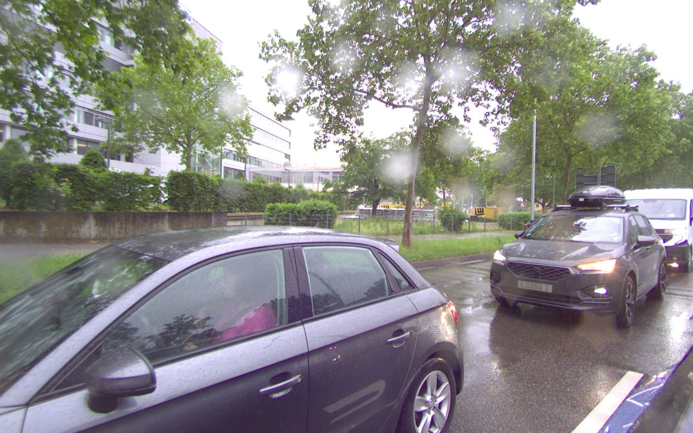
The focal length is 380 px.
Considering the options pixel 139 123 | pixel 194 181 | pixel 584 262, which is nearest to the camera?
pixel 584 262

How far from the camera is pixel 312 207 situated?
21833 mm

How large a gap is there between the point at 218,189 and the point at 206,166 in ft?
157

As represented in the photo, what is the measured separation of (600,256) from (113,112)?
9779 mm

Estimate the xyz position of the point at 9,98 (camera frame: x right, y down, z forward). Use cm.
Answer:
(-623, -210, 677)

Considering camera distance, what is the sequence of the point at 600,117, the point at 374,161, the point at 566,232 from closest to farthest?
the point at 566,232 → the point at 600,117 → the point at 374,161

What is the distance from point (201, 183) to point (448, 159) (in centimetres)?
1174

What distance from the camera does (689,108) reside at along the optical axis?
3751 centimetres

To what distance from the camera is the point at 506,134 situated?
24211mm

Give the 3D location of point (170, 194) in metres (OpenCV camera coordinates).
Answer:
(-8.07, -0.96, 16.95)

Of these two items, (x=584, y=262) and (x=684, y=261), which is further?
(x=684, y=261)

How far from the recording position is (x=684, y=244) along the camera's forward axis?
34.6 ft

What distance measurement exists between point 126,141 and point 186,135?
434 centimetres

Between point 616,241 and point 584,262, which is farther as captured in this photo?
point 616,241

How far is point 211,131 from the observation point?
89.3 feet

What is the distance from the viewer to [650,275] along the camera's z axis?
20.1ft

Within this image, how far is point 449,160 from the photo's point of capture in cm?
1698

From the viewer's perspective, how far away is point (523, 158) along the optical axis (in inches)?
1094

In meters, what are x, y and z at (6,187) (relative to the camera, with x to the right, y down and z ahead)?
(-12.79, -1.06, 13.81)

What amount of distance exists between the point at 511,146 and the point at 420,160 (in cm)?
1105

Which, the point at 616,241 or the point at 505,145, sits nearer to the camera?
the point at 616,241

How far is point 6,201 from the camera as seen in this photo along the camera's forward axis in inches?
554

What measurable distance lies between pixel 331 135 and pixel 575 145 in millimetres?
17527
